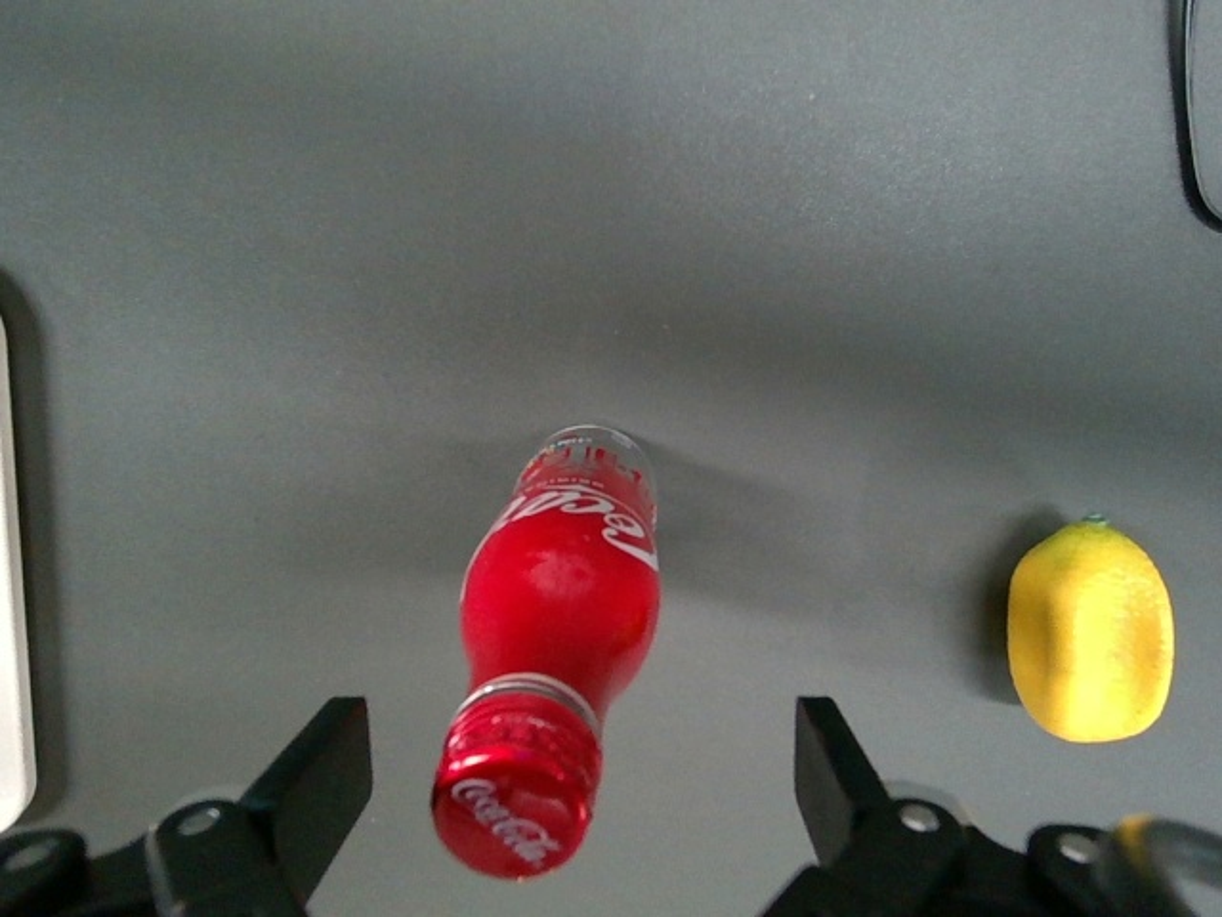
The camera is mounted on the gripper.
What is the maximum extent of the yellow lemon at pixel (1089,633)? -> ~0.082 m
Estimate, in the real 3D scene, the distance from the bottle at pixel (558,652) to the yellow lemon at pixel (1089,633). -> ~0.207 m
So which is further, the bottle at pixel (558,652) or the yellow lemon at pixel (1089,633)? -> the yellow lemon
